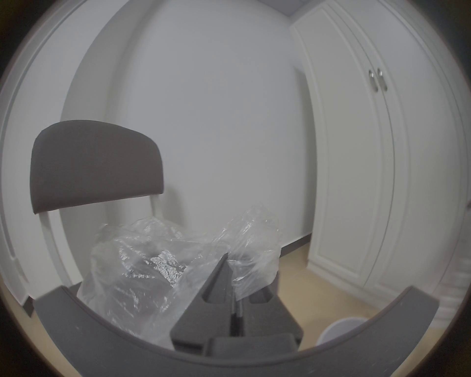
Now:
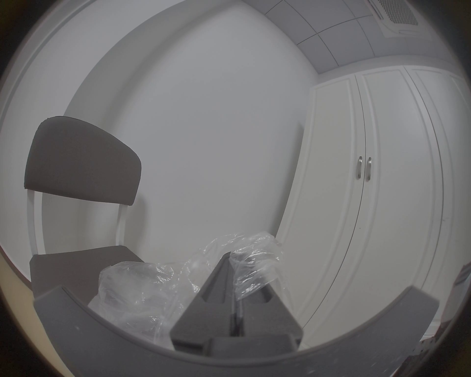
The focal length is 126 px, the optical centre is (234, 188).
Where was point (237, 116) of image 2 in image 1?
[232, 75]
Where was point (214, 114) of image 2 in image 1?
[210, 80]
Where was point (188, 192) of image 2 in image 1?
[214, 163]
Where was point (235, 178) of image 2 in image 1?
[255, 134]
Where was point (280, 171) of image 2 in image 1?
[295, 117]
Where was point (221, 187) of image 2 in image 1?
[245, 148]
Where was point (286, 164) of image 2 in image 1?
[299, 109]
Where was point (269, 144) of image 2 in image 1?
[275, 93]
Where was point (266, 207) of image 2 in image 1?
[295, 157]
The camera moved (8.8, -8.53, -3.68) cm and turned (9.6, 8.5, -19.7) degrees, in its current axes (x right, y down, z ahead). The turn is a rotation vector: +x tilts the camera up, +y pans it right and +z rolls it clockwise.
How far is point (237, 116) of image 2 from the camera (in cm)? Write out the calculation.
In image 1: (232, 75)
Lens distortion: too large to triangulate
Estimated depth ≈ 73.5 cm
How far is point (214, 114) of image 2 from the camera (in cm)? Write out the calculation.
In image 1: (210, 80)
Lens distortion: too large to triangulate
Estimated depth ≈ 66.3 cm
